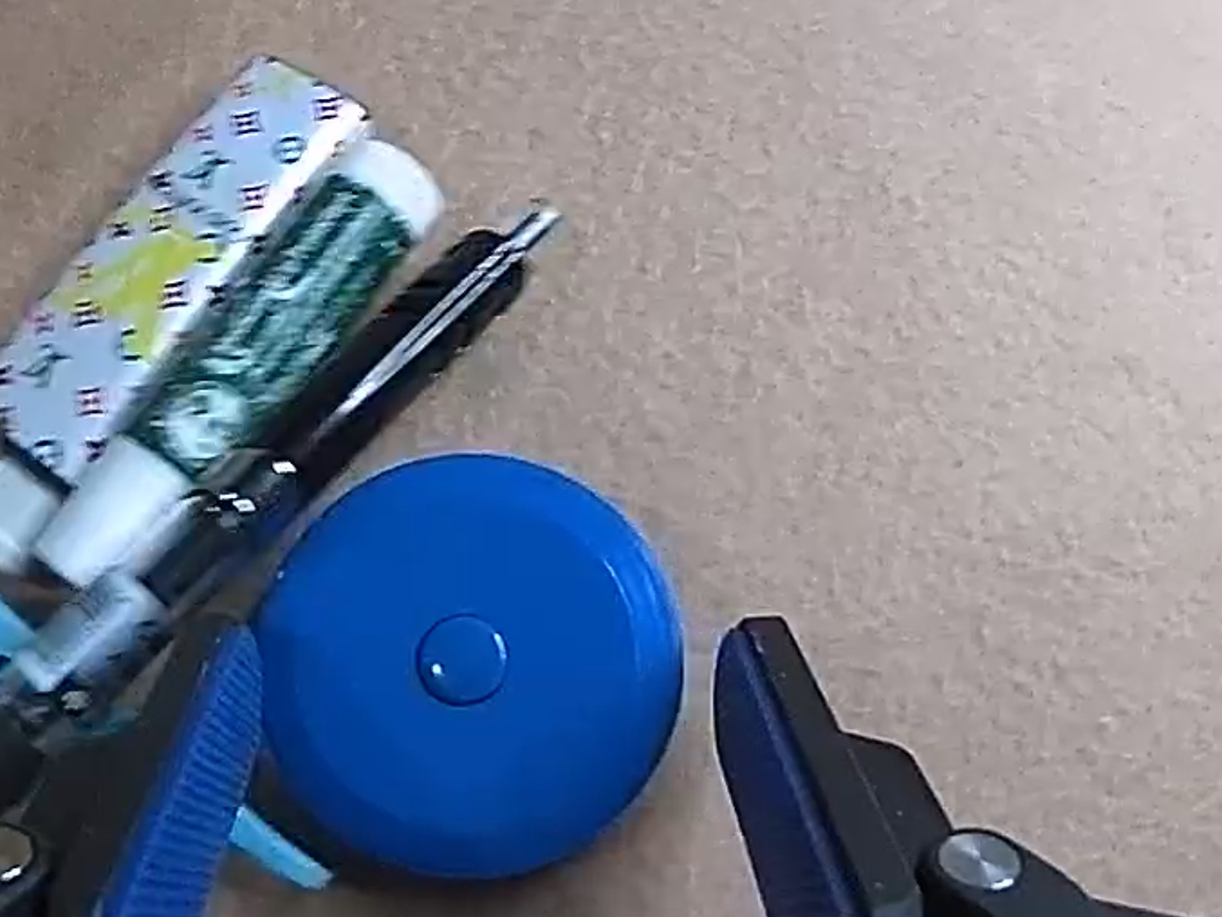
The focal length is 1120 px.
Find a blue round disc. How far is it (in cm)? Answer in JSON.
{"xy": [466, 630], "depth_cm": 12.2}
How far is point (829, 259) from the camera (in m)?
0.161
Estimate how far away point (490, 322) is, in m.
0.147
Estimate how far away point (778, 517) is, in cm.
14.4
